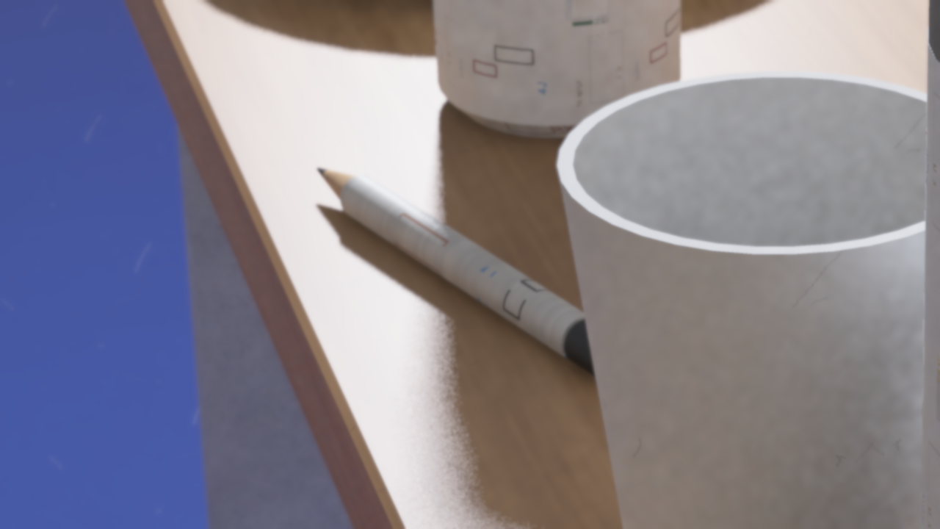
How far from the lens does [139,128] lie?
3331mm

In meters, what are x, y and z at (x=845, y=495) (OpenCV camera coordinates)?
(0.073, 0.045, 0.757)

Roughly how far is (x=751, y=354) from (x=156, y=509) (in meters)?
2.02

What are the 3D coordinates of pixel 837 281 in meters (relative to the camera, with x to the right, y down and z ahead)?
(0.068, 0.003, 0.728)

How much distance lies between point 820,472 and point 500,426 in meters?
0.13

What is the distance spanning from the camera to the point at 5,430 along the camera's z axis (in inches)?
112.18

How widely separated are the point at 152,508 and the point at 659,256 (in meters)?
2.03

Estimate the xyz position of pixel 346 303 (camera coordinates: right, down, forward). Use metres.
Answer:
(-0.029, 0.009, 0.927)

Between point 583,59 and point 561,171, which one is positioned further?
point 583,59

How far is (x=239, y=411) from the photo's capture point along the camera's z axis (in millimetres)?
2491

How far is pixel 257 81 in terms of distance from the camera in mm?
1049

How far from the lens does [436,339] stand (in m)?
0.91

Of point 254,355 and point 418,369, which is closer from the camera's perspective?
point 418,369

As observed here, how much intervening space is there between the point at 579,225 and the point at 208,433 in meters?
1.75

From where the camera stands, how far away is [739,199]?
806 mm

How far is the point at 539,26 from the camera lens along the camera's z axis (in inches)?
38.93

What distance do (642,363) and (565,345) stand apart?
0.452 ft

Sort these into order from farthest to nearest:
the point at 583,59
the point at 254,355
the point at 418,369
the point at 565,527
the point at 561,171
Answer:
the point at 254,355 → the point at 583,59 → the point at 418,369 → the point at 565,527 → the point at 561,171

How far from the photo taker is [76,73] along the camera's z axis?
3446mm

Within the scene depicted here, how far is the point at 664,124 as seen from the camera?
79.5 cm

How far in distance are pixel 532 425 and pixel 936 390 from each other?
0.19 meters

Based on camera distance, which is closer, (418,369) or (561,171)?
(561,171)

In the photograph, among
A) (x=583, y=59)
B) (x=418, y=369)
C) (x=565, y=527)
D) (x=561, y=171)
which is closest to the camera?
(x=561, y=171)
